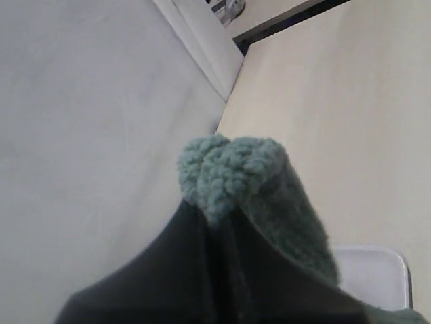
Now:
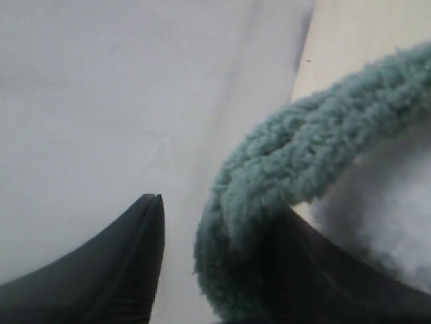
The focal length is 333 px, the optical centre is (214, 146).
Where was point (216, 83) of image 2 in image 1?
[145, 166]
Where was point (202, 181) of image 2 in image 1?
[119, 243]
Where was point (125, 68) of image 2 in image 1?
[80, 147]
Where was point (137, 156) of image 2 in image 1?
[74, 219]
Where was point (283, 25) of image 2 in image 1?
[200, 126]
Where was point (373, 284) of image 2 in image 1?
on the gripper
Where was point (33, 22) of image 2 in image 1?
[16, 102]
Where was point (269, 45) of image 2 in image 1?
[188, 140]
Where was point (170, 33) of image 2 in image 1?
[119, 123]
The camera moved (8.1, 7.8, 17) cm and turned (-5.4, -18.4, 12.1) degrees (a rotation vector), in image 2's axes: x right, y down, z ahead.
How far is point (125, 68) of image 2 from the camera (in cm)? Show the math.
In image 1: (80, 147)
Lens distortion: small
With the camera's turn undone = (80, 147) rotated by (5.4, 18.4, -12.1) degrees = (192, 132)
Parallax in x = 192 − 125 = 67 px
Pixels from centre = 192 − 214 = -22 px
Depth = (focal length × move right − pixels from centre × move ahead) / parallax = (333 × 8.1 − (-22) × 17) / 67 = (2697.3 − (-374)) / 67 = 3071.3 / 67 = 45.8 cm
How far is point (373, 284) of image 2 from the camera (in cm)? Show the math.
In image 1: it moves with the camera, so can't triangulate
Depth ≈ 6.7 cm
